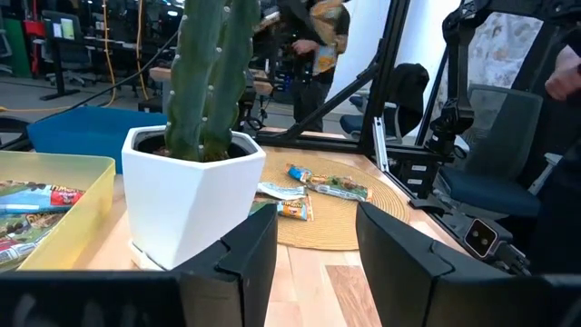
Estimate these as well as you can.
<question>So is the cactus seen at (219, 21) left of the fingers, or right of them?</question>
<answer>Should be left.</answer>
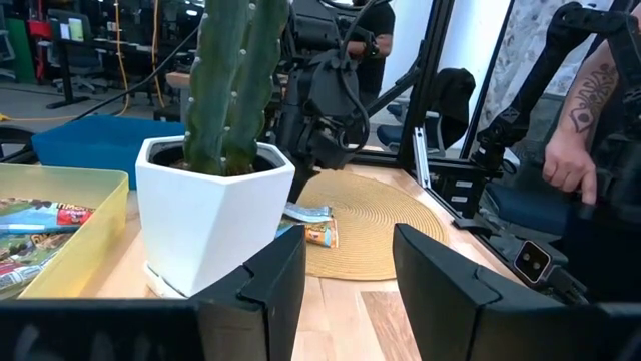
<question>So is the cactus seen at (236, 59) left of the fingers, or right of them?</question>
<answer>Should be left.</answer>
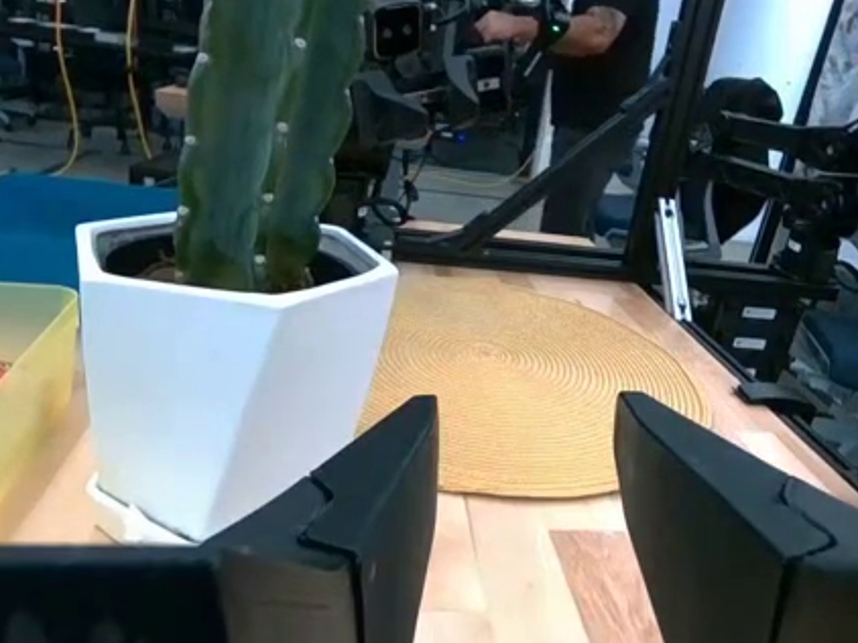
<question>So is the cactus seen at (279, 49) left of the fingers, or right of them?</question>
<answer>Should be left.</answer>
